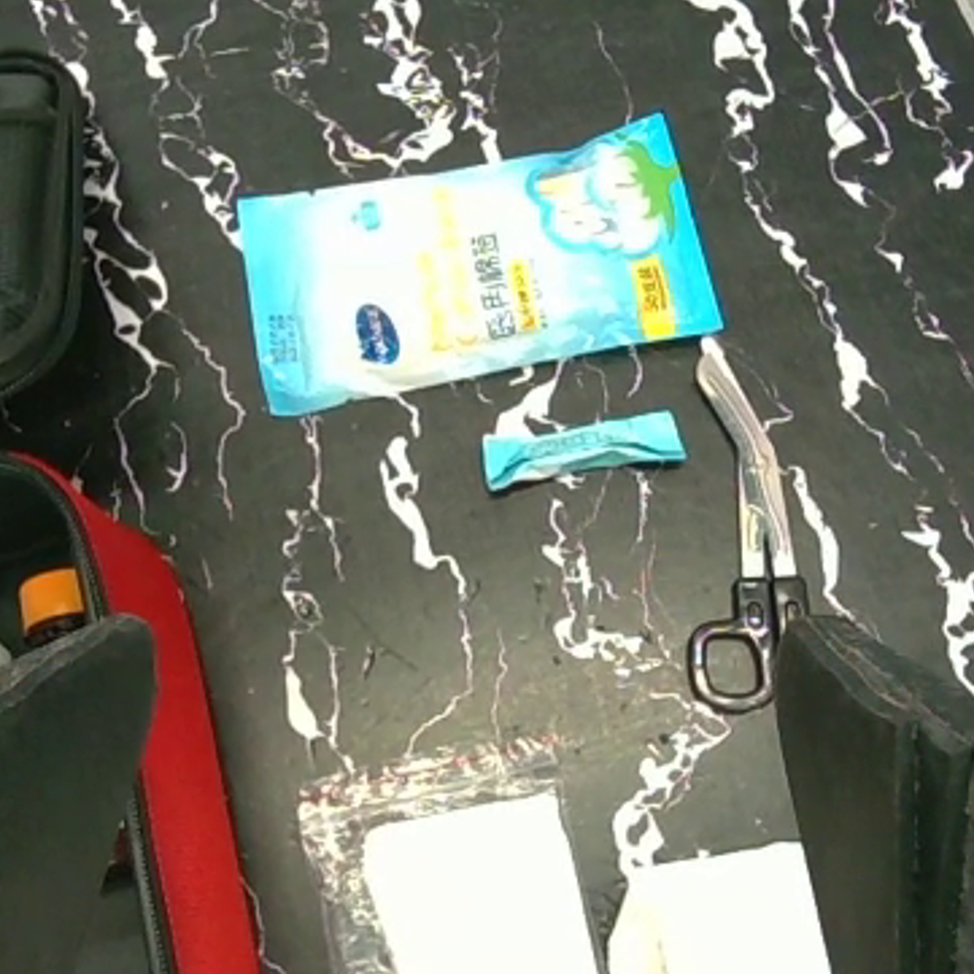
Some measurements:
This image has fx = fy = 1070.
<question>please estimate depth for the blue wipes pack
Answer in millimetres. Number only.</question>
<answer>406</answer>
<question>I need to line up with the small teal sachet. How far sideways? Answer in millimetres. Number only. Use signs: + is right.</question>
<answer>+36</answer>
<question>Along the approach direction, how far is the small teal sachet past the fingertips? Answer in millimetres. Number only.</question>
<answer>189</answer>
